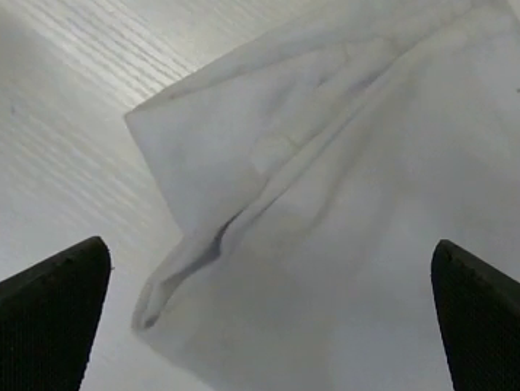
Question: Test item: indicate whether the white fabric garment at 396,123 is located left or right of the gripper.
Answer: right

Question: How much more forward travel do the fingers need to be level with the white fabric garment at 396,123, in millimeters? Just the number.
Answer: 113

